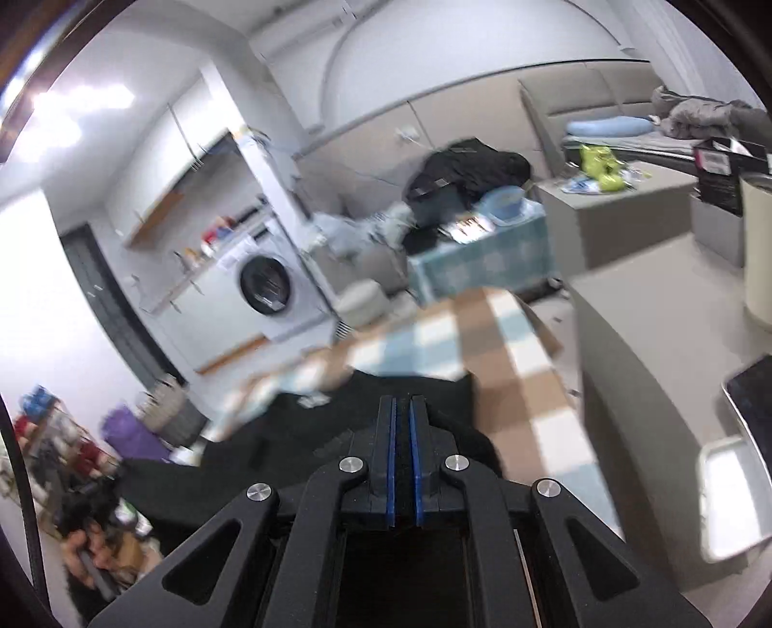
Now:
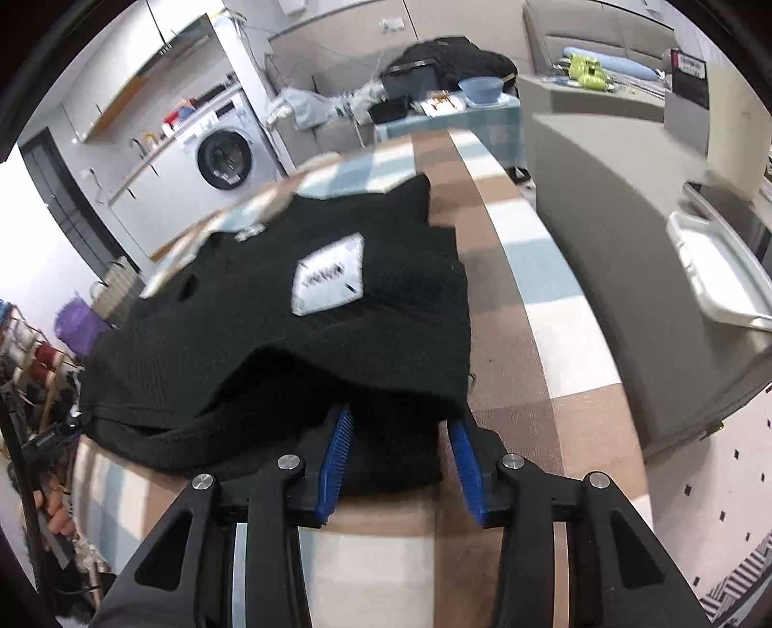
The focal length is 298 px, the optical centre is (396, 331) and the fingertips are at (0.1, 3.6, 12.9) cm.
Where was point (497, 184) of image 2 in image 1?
[542, 385]
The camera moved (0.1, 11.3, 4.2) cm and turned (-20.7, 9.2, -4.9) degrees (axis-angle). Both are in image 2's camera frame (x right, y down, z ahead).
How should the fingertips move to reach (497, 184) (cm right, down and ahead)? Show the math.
In image 1: (542, 385)
Lens distortion: too large to triangulate
Depth by eye ≈ 28.0 cm
Right of the camera ≈ 11.0 cm
Down from the camera ≈ -15.9 cm
From the fingertips = (right, down, depth) - fingertips = (11.0, -15.9, 28.0) - (0.1, 3.6, 12.9) = (10.9, -19.5, 15.1) cm
Would closing now pinch that exact spot? no
